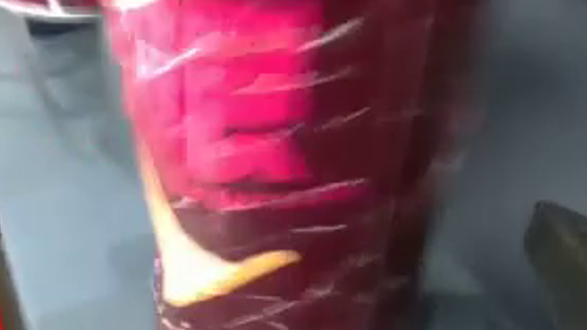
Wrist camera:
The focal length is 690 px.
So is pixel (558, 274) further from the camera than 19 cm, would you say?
No

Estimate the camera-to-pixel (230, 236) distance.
10.9 cm

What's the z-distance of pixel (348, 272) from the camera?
11.6 cm

